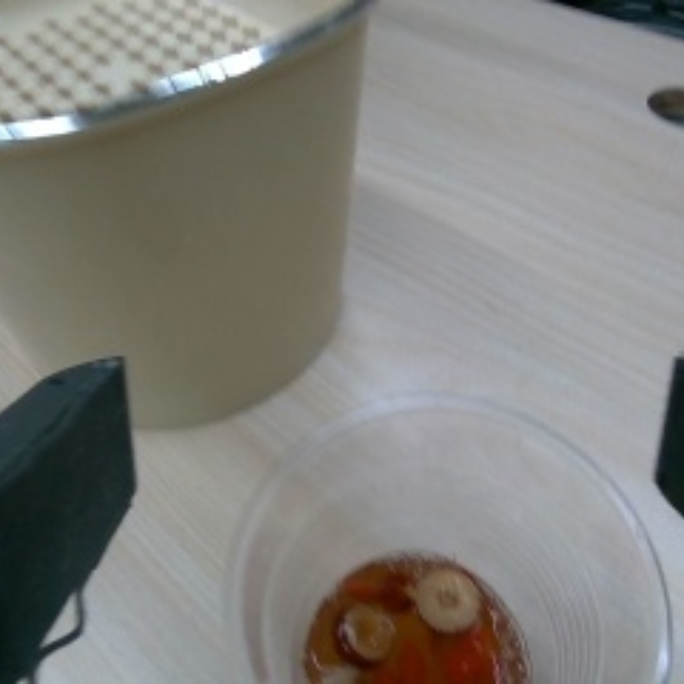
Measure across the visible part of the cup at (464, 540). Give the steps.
Physical span ≈ 13.0 cm
Edges: (237, 540), (645, 540)
Span in the image = 645 - 237 = 408 px
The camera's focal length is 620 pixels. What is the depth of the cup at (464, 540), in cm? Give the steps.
Depth = focal length · physical span / span in the image = 620 · 13.0 / 408 = 19.8 cm
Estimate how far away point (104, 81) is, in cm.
19.1
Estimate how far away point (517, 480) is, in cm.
21.4
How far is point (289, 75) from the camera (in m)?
0.151
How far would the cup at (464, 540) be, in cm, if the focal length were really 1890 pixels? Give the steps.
Depth = focal length · physical span / span in the image = 1890 · 13.0 / 408 = 60.2 cm
